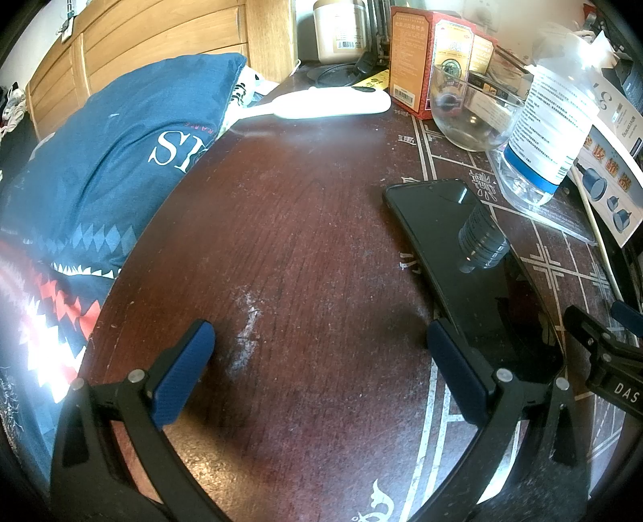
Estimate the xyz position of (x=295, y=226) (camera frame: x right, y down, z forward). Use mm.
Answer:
(-15, -20, 166)

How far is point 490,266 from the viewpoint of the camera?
0.135m

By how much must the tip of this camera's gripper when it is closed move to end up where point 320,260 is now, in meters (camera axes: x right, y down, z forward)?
(0.002, -0.032, 0.020)

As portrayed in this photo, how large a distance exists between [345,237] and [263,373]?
0.098 meters

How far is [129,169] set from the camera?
0.194 metres

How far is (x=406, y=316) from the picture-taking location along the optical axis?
0.129m

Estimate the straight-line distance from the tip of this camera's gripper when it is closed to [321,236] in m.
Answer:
0.057

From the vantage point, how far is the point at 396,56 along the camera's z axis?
0.252 metres

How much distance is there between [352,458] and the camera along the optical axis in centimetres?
8.6

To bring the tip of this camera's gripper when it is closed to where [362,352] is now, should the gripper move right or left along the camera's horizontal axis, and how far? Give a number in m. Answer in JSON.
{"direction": "right", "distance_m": 0.023}

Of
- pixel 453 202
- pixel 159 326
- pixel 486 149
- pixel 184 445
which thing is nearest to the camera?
pixel 184 445

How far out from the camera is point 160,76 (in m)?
0.202

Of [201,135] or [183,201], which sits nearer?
[183,201]

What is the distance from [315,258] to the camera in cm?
15.1

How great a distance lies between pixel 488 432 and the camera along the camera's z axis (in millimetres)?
40

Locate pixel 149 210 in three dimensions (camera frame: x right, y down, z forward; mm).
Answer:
(-172, -47, 207)

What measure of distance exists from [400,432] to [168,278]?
163 millimetres

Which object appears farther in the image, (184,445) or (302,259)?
(302,259)

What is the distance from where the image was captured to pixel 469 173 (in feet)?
0.696

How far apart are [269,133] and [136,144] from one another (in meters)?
0.156

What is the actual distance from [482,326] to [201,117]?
34.3 centimetres

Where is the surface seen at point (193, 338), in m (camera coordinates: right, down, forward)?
(-0.052, 0.035, 0.091)

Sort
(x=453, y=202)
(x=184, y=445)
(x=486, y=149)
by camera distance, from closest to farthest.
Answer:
(x=184, y=445)
(x=453, y=202)
(x=486, y=149)

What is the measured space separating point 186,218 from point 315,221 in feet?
0.334

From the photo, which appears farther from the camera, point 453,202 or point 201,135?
point 201,135

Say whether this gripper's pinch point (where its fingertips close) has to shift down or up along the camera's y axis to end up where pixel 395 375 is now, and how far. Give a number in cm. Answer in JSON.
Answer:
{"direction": "down", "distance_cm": 2.6}

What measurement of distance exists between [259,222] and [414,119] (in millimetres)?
261
